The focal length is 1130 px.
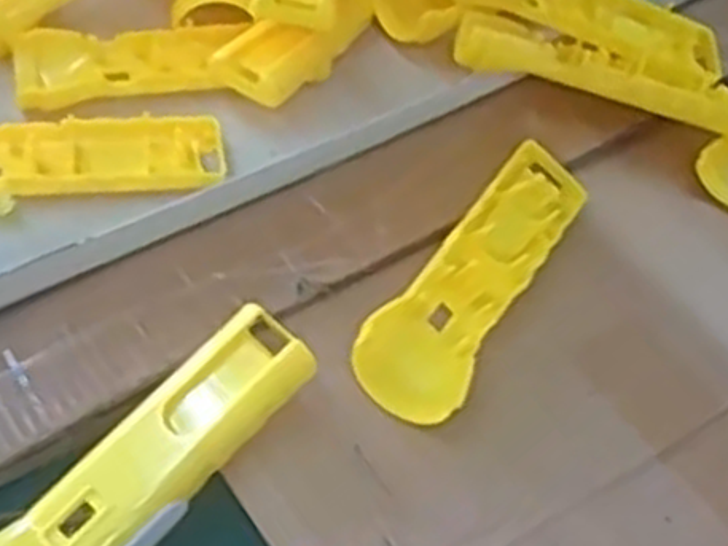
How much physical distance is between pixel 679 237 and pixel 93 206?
0.29 metres

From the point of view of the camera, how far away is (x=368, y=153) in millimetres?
569

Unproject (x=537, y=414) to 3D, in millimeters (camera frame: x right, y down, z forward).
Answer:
(75, 61, 497)

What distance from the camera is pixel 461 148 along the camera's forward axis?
576mm

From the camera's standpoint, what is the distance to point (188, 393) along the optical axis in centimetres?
46.6

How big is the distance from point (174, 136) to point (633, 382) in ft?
0.80

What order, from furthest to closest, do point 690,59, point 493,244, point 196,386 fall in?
point 690,59 → point 493,244 → point 196,386

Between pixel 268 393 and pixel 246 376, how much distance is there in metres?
0.01

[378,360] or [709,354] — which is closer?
[378,360]

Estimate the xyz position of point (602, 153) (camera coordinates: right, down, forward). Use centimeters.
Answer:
(12.5, -6.3, 59.3)

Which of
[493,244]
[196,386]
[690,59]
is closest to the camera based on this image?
[196,386]

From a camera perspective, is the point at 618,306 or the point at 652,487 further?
the point at 618,306

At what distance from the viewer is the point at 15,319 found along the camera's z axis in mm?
500

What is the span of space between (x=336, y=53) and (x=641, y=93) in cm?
15.9

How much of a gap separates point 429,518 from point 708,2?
1.202ft

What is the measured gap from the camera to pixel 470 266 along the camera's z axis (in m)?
0.52

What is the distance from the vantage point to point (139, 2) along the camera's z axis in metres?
0.65

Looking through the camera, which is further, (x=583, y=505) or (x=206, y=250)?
(x=206, y=250)

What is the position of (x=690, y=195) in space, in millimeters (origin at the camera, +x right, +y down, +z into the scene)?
(167, -40, 582)

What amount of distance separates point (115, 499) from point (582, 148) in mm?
300

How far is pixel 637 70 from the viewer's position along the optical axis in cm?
58.5

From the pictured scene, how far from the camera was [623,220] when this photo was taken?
1.853 feet

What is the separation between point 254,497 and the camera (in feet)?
1.51
